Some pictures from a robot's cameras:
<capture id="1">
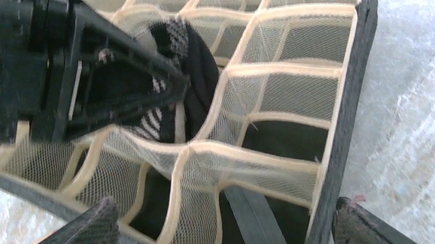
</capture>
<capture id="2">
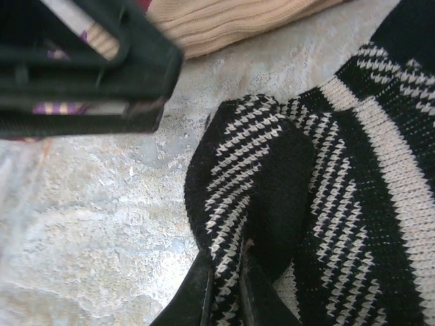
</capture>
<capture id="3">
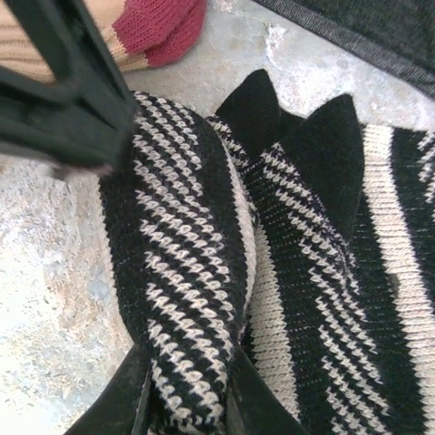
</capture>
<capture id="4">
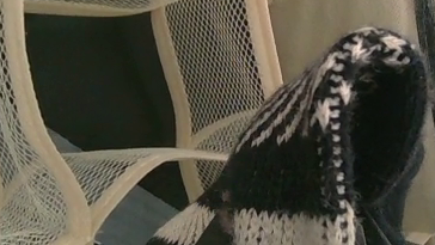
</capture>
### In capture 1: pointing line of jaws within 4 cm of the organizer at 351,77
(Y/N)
N

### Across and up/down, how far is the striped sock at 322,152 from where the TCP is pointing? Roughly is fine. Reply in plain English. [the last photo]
0 cm right and 3 cm up to line up with the striped sock at 322,152.

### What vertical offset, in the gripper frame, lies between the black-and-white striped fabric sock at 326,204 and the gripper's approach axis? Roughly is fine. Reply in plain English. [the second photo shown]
Roughly 2 cm up.

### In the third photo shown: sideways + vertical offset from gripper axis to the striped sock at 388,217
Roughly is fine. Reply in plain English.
I'd say 7 cm right and 2 cm up.

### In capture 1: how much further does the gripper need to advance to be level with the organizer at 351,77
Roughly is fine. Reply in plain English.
8 cm ahead.

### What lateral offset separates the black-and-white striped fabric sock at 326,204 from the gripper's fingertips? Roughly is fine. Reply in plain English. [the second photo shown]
It's 3 cm right.

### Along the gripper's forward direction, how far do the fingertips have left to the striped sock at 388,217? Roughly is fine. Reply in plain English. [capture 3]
Around 4 cm to go.

